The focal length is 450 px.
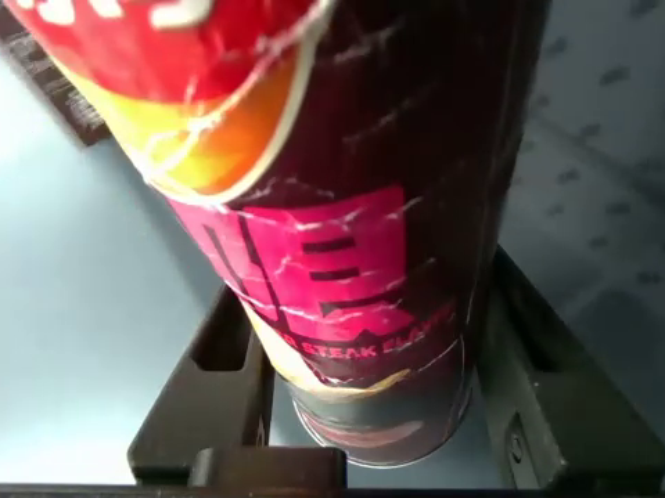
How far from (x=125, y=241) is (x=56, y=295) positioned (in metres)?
0.05

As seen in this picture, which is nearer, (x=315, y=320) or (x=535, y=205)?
(x=315, y=320)

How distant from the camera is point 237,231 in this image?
0.206 ft

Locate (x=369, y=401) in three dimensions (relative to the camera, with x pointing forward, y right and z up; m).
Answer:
(0.097, 0.008, -0.033)

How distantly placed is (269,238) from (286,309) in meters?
0.02

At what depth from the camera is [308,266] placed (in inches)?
2.61

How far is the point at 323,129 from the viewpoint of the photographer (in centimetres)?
5.0

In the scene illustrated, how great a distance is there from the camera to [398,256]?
0.07 metres

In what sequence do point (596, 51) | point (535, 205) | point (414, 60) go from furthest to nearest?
point (535, 205)
point (596, 51)
point (414, 60)

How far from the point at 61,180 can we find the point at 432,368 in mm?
317

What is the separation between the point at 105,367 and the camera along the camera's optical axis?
0.25 metres

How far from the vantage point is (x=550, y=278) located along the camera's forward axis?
0.741 ft

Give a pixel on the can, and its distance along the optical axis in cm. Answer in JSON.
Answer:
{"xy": [356, 277], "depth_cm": 6.8}

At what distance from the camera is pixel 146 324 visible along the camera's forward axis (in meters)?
0.26

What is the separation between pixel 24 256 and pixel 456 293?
0.30m

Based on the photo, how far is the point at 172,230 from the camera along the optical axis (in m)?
0.28

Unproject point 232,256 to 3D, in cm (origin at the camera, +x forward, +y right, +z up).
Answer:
(6.8, -1.5, -0.1)

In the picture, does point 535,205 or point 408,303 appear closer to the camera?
point 408,303
